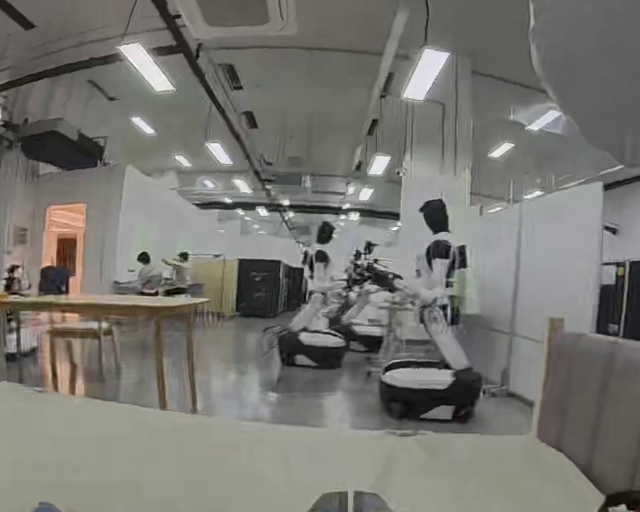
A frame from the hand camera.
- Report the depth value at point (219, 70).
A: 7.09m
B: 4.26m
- A
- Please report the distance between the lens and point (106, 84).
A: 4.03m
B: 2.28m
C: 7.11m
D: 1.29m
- C
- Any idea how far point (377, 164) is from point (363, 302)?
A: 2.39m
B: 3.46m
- B
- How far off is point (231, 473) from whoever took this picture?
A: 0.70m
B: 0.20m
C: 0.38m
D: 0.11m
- A
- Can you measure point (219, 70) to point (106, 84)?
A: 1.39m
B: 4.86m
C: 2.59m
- C
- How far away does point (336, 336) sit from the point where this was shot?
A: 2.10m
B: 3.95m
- B
